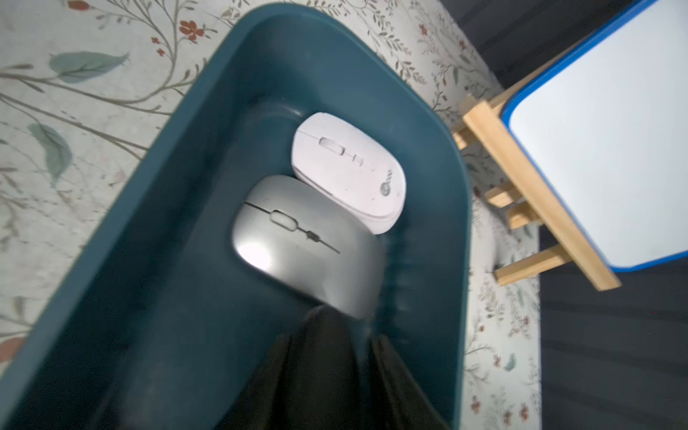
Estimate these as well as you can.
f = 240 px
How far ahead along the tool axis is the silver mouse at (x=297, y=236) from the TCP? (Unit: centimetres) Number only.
5
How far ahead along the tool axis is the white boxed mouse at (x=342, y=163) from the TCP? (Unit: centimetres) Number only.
9
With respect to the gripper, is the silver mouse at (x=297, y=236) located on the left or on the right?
left
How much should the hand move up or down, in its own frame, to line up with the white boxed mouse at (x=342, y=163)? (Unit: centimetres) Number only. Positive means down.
-4
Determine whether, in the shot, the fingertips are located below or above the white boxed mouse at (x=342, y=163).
Below.
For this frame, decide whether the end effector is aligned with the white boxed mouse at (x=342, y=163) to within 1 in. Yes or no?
No.
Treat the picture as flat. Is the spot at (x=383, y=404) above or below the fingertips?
Below.
